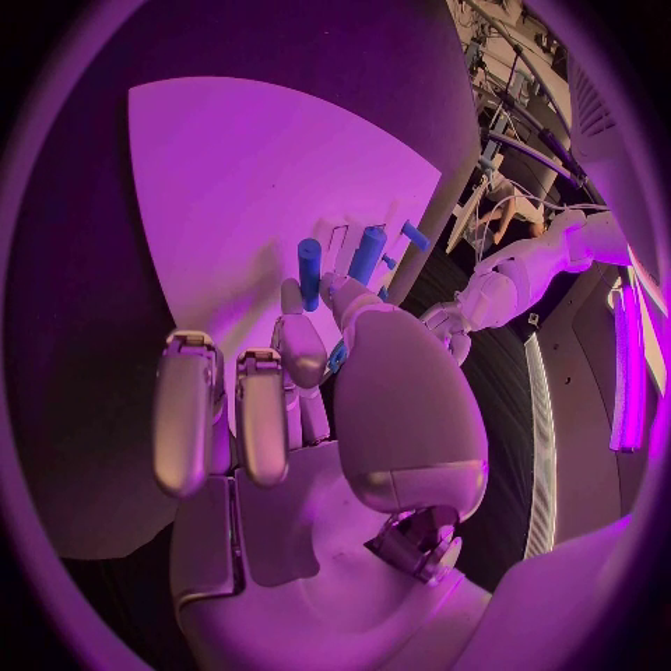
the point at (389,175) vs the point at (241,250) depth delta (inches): 2.3
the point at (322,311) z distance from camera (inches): 9.0
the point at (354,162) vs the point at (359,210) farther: point at (359,210)
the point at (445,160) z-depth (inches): 9.4
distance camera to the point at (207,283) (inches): 3.6
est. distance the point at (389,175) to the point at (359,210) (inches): 1.9
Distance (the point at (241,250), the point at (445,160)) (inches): 14.0
